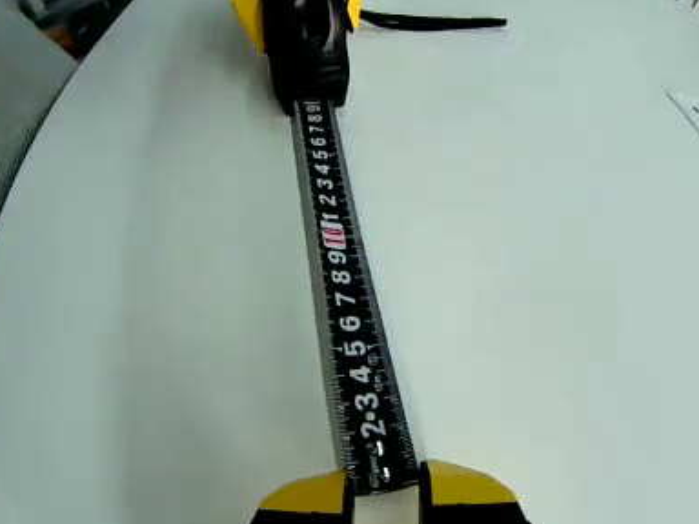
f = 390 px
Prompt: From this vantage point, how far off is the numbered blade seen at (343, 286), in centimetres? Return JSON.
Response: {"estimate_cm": 14.9}

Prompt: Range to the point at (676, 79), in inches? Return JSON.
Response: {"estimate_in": 10.1}

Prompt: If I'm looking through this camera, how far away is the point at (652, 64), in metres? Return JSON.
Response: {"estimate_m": 0.266}

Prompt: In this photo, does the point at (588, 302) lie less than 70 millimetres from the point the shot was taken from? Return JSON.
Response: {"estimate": false}

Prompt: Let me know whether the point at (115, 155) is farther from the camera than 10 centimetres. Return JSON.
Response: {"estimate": true}

